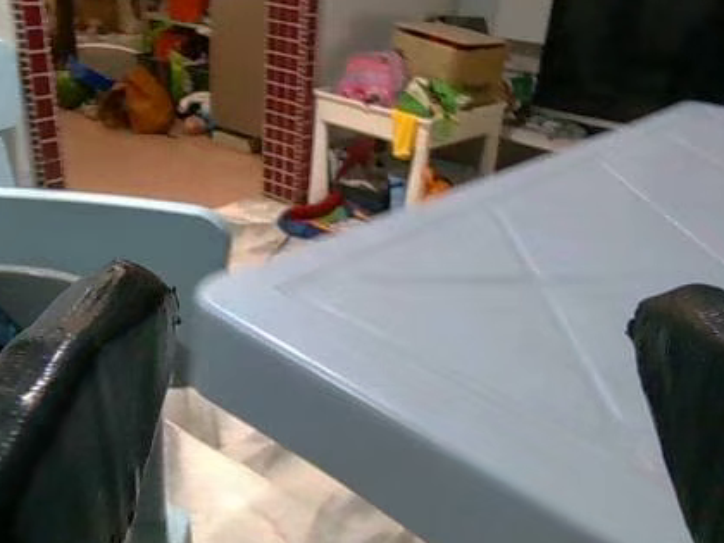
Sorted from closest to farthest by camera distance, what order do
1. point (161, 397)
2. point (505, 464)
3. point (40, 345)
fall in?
point (40, 345)
point (161, 397)
point (505, 464)

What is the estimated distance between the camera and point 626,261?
14.04 inches

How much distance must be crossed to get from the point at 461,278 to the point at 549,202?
0.458ft

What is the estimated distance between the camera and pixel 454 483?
20.8 centimetres

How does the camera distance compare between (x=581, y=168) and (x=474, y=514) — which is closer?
(x=474, y=514)

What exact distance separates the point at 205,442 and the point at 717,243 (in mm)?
1002

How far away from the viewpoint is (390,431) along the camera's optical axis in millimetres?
220

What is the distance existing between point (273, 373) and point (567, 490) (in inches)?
4.19

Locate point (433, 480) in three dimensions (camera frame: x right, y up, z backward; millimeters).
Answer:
(22, -63, -213)

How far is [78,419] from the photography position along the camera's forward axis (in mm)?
67

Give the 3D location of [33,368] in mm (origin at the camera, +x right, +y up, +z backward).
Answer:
(-32, -9, -67)

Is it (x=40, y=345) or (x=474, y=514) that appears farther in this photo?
(x=474, y=514)

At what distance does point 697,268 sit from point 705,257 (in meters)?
0.020

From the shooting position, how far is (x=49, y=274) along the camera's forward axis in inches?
23.44

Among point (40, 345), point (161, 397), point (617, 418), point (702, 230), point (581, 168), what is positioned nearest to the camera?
point (40, 345)

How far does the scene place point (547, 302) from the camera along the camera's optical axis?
0.991 feet

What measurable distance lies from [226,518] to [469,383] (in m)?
0.938

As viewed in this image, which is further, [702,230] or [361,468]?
[702,230]

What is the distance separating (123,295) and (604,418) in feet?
0.609

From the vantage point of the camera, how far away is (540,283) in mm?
318

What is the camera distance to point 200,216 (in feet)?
2.033

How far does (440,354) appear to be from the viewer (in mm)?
254

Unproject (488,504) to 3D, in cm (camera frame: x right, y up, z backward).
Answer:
(3.6, -6.7, -20.2)
